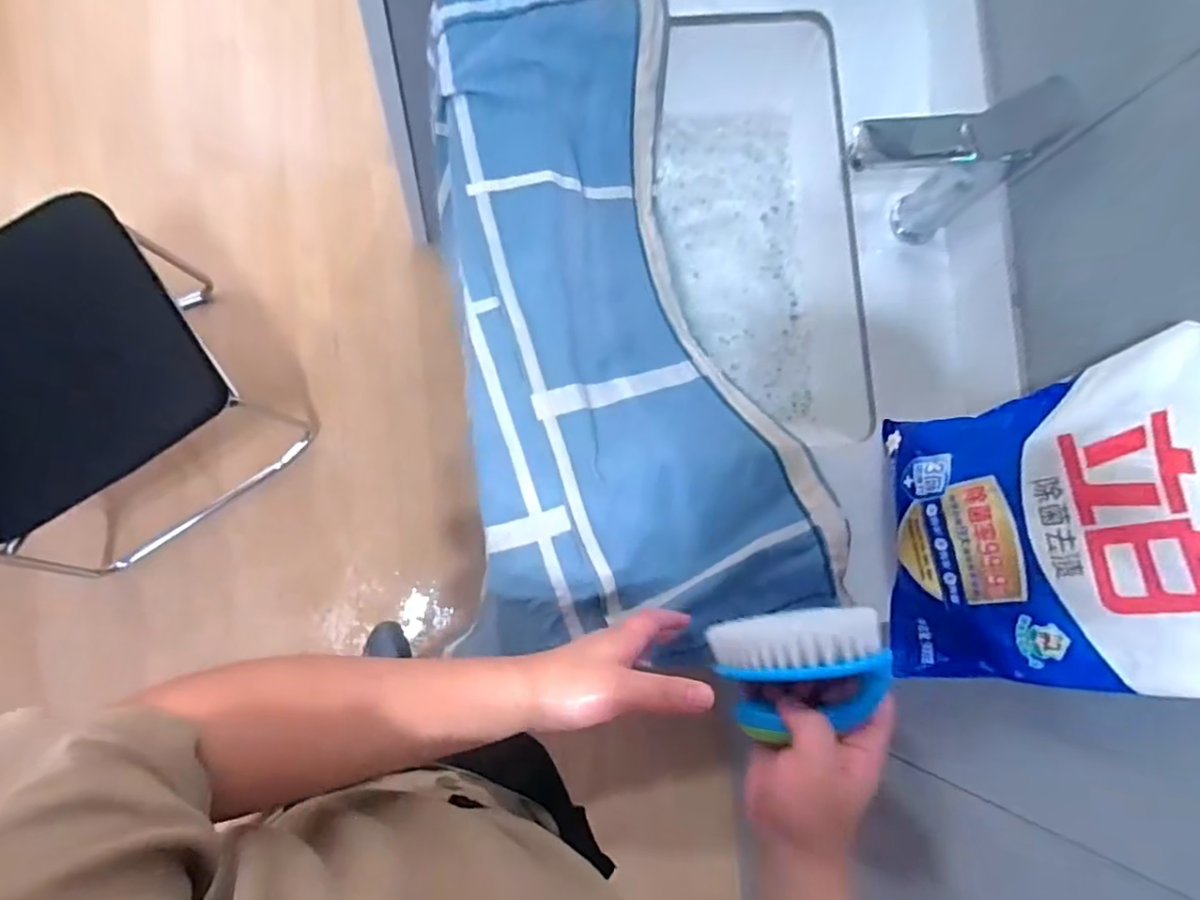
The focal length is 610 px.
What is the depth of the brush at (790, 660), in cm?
38.8
